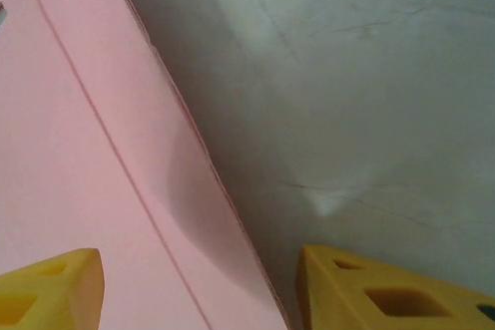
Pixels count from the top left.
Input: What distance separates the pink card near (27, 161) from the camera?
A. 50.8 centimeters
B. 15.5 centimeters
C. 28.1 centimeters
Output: B
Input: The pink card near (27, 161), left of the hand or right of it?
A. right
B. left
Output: B
